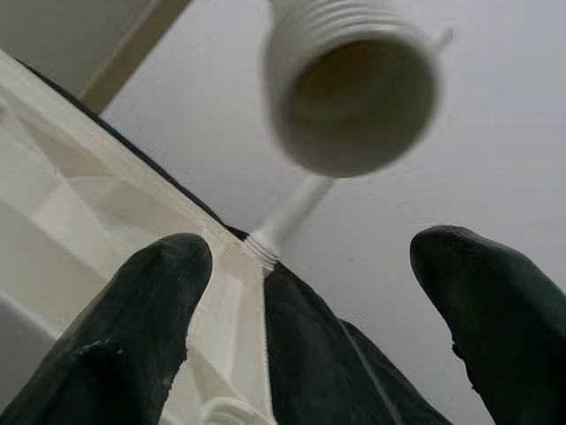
The real-world distance between the spot at (111, 63) and the spot at (119, 64) is approximately 0.02 meters.
In this image, the depth of the spot at (111, 63) is roughly 0.79 meters.
The camera's distance to the spot at (119, 64) is greater than its distance to the spot at (447, 236) by 0.70 meters.
The camera depth at the spot at (175, 351) is 0.08 meters.
In this photo, of the spot at (119, 276) and the spot at (146, 22), the one closer to the camera is the spot at (119, 276).
Measured point to point, the spot at (146, 22) and the spot at (125, 325) are 0.87 meters apart.
The spot at (125, 325) appears at a camera distance of 0.06 meters.
The spot at (119, 276) and the spot at (175, 351) sit about 0.02 meters from each other.
